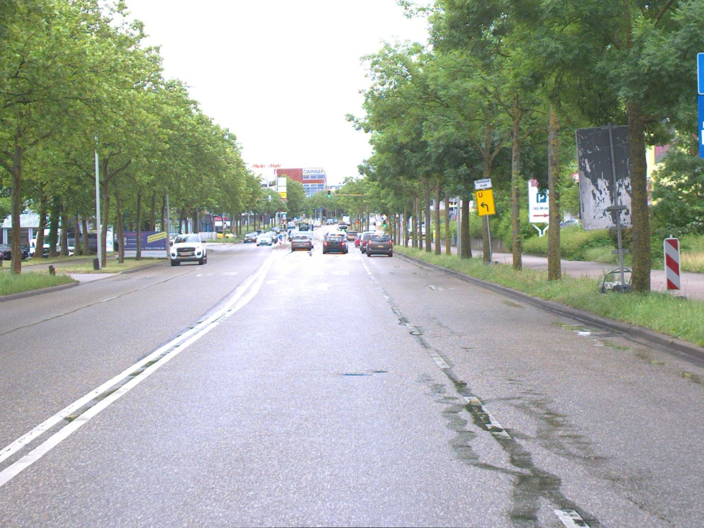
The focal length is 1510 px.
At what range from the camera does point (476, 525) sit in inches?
313

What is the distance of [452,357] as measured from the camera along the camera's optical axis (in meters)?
18.7

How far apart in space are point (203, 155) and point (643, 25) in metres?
52.4

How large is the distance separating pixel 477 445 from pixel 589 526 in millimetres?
3003

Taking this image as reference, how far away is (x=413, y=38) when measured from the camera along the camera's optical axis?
53.7 meters

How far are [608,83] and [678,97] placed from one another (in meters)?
1.26

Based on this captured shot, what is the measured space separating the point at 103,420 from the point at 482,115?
44664mm

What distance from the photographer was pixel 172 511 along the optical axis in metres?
8.33

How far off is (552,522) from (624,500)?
84cm

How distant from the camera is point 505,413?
1303 centimetres

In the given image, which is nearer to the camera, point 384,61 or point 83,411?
point 83,411

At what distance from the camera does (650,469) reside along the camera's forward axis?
390 inches

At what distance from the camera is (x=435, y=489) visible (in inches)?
359

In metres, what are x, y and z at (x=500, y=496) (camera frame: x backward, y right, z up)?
(-8.82, 0.87, -1.35)

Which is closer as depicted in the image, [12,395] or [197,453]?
[197,453]

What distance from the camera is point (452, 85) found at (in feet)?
171

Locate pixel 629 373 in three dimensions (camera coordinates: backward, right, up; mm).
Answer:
(-16738, 3077, -1209)

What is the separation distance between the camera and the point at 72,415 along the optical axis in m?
12.5

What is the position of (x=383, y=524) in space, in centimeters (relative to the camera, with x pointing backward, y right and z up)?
(-800, 16, -137)

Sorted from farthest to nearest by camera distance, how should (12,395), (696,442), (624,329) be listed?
(624,329) → (12,395) → (696,442)

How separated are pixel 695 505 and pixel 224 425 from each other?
4.45 meters

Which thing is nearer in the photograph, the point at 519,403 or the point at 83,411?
the point at 83,411

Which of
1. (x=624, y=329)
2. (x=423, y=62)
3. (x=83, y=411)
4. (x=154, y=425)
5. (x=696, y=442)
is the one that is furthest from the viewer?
(x=423, y=62)
